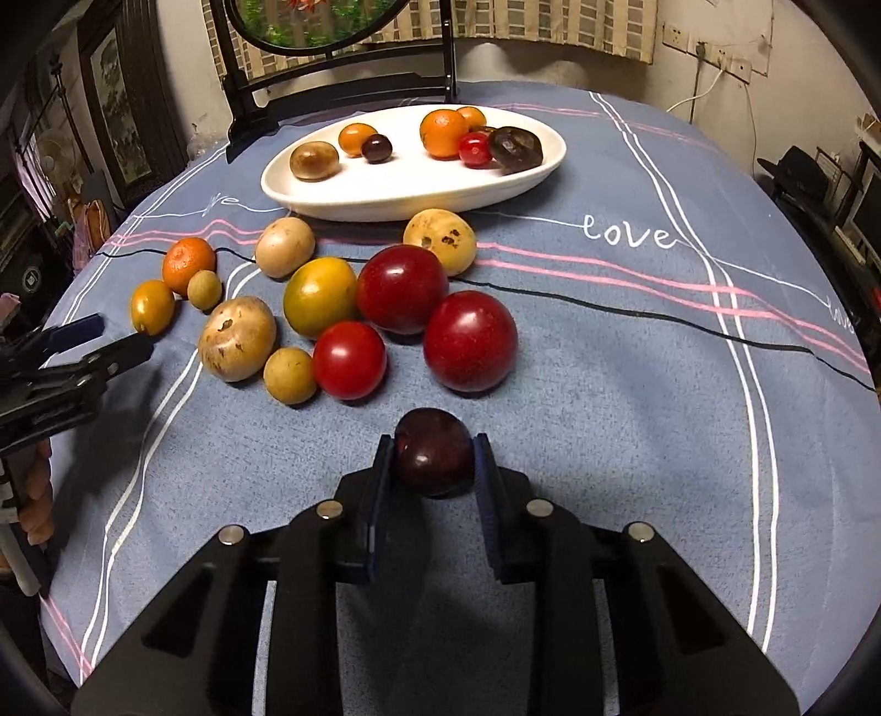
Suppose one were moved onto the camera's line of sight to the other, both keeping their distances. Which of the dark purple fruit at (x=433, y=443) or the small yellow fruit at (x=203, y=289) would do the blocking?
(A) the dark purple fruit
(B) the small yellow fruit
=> (A)
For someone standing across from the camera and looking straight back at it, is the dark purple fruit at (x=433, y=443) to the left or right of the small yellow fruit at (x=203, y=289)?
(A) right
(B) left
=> (B)
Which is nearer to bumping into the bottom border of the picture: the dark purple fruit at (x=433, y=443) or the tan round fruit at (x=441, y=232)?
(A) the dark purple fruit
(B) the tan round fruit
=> (A)
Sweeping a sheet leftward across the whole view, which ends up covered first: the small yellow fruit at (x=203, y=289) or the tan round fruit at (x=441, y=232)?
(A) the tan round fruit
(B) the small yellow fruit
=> (A)
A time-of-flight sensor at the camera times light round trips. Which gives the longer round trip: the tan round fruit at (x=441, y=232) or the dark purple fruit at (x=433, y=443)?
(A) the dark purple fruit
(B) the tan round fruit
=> (B)
